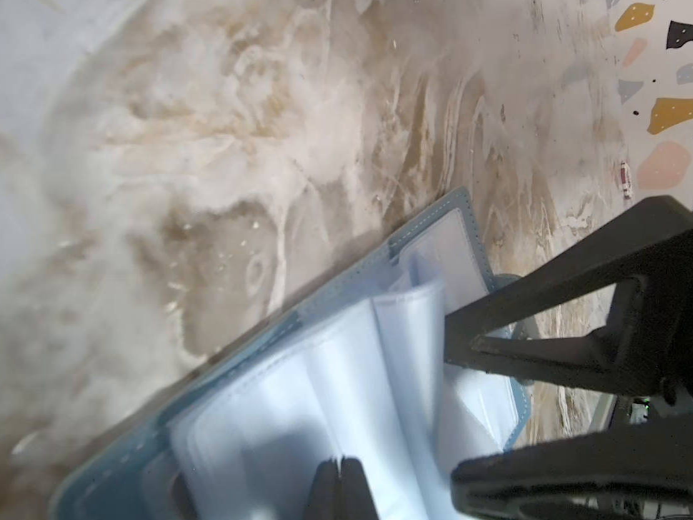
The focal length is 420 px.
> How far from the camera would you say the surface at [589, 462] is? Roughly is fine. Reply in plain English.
The depth at the surface at [589, 462] is 9 cm.
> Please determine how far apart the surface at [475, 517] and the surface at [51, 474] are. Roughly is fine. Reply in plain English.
Measured in 3D, the distance from the surface at [475, 517] to the surface at [51, 474] is 9 cm.
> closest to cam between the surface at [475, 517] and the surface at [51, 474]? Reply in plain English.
Between the surface at [51, 474] and the surface at [475, 517], the nearer to the camera turns out to be the surface at [51, 474].
